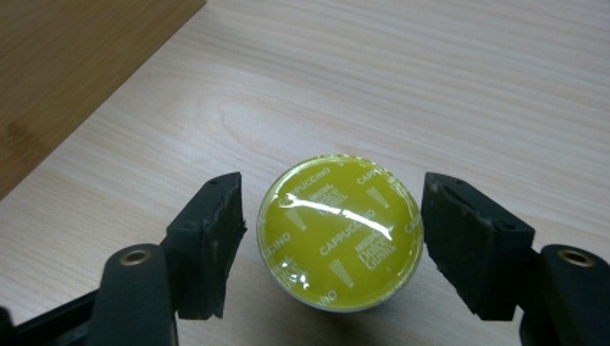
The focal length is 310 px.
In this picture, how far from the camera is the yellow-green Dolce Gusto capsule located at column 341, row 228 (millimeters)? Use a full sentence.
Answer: Along the camera's viewing axis, the yellow-green Dolce Gusto capsule located at column 341, row 228 is 84 millimeters out.
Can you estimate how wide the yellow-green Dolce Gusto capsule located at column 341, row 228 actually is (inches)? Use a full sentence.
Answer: The physical width of the yellow-green Dolce Gusto capsule located at column 341, row 228 comes out to 1.7 inches.
